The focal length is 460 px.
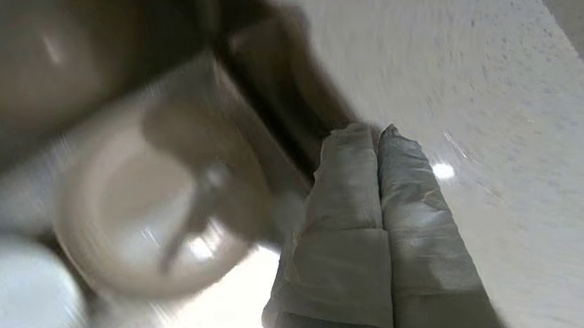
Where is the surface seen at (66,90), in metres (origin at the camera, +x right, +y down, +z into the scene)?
(-0.172, -0.056, 0.362)

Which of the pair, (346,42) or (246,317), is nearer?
(346,42)

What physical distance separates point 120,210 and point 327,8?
27.4cm

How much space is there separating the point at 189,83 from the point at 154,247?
15.9 centimetres

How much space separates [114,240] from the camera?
1.406 ft

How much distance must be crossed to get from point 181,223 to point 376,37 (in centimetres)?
26.2

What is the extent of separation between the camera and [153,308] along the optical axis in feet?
1.410

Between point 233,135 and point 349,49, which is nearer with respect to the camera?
point 349,49

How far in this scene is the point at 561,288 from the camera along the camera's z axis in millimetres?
282

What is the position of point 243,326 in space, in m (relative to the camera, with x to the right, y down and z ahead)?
(-0.046, 0.155, 0.435)

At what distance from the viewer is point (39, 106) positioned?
0.362 m

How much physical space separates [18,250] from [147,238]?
0.110 m

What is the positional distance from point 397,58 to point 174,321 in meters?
0.314

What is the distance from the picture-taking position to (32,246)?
1.391 feet

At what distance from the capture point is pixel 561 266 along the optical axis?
28.3 centimetres

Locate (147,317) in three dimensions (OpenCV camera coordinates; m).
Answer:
(-0.132, 0.143, 0.429)

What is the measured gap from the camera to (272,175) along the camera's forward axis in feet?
1.466

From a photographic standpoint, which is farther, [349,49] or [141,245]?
[141,245]

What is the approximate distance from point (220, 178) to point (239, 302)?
0.120m

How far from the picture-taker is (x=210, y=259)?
438mm

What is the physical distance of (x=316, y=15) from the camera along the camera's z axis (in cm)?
27.6
